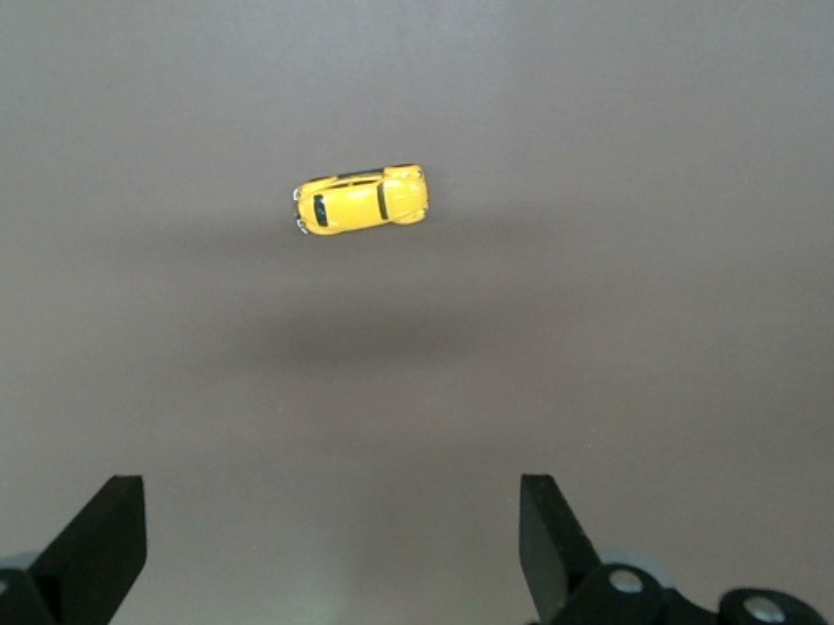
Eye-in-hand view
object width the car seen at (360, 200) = 47 millimeters
